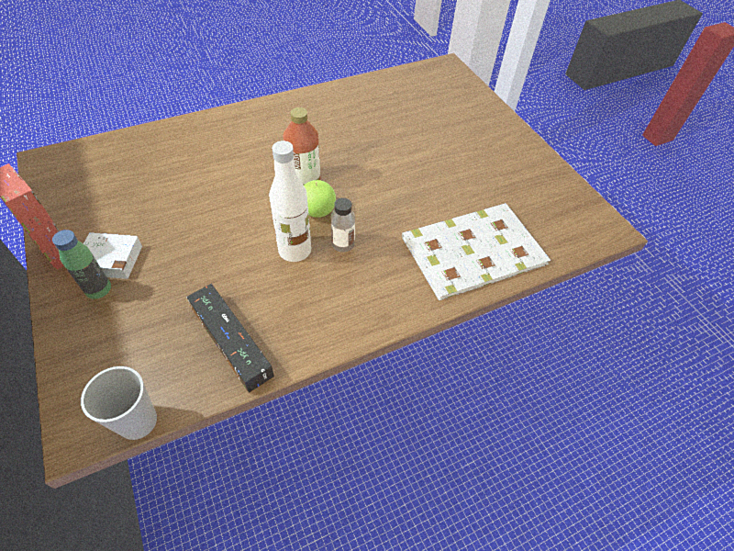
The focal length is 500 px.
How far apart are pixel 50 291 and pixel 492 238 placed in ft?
2.55

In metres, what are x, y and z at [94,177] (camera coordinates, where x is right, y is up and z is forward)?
(-0.548, 0.197, 1.009)

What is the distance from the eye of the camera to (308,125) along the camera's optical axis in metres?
0.91

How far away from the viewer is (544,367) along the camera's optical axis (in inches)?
72.09

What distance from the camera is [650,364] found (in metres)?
1.86

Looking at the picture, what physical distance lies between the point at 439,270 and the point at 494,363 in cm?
106.2

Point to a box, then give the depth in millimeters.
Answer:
(230, 338), 760 millimeters

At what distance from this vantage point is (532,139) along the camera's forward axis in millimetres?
1136

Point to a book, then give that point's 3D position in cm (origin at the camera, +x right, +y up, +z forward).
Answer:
(473, 251), at (19.5, 4.4, 91.4)

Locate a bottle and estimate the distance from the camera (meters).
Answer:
[342,225], 0.860 meters

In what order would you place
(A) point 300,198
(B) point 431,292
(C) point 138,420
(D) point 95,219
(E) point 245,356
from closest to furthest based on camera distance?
1. (C) point 138,420
2. (E) point 245,356
3. (A) point 300,198
4. (B) point 431,292
5. (D) point 95,219

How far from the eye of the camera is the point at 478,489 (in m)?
1.57

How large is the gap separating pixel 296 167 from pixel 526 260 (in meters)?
0.46

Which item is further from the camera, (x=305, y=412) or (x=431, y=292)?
(x=305, y=412)

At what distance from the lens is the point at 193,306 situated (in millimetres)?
792

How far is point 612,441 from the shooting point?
167.7 cm

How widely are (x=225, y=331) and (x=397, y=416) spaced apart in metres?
1.06

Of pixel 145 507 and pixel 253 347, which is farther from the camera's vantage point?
pixel 145 507

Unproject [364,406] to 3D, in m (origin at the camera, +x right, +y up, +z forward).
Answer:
(-0.008, -0.448, 1.717)

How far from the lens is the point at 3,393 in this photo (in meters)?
0.94
